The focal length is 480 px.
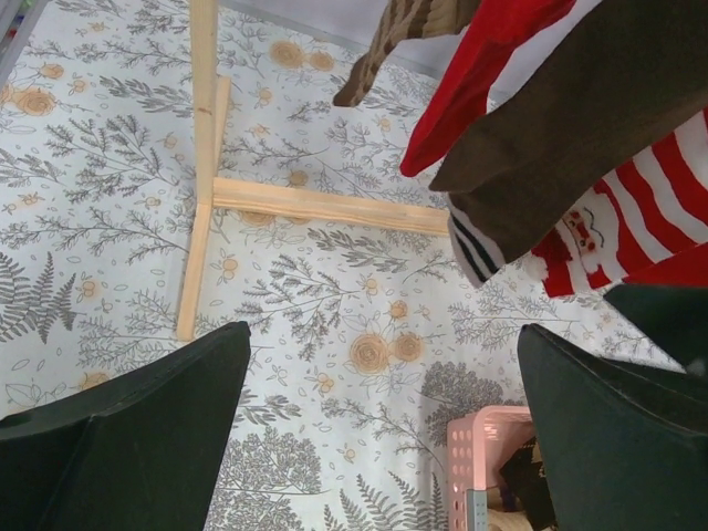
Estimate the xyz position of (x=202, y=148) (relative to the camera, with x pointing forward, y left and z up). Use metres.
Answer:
(0.369, 0.113, 0.088)

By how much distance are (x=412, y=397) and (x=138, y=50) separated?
0.452 m

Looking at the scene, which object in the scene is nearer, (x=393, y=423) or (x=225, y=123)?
(x=393, y=423)

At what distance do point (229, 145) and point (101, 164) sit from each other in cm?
11.8

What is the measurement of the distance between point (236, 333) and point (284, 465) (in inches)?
12.29

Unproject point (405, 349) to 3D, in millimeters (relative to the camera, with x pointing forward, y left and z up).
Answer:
(473, -52, -84)

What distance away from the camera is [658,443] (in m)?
0.068

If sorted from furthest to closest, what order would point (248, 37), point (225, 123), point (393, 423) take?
point (248, 37) > point (225, 123) > point (393, 423)

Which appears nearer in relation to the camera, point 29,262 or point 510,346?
point 29,262

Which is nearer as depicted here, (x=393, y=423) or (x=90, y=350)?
(x=90, y=350)

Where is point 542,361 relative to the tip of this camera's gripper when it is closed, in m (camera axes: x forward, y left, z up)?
(-0.026, -0.040, -0.005)

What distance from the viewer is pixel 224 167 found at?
0.490m

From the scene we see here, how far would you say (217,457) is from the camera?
4.90 inches

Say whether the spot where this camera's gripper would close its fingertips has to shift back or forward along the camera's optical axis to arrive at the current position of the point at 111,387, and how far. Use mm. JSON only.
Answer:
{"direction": "back", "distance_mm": 54}

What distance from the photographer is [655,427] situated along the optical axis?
6.9 cm

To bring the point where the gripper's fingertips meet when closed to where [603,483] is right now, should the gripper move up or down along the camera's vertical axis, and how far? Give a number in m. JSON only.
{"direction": "down", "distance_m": 0.022}

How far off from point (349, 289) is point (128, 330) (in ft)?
0.652

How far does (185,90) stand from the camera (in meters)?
0.509

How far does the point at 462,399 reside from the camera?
0.470m

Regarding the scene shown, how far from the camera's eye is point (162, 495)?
0.313 ft

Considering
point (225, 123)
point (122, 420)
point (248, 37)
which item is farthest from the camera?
point (248, 37)

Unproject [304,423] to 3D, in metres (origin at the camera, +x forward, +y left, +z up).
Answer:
(0.426, 0.043, -0.141)

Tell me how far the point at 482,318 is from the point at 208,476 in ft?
1.402

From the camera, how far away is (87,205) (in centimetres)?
44.4

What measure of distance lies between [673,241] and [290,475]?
1.117ft

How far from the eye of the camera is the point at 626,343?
1.794 ft

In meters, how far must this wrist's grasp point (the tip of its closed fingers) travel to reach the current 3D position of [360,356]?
0.318
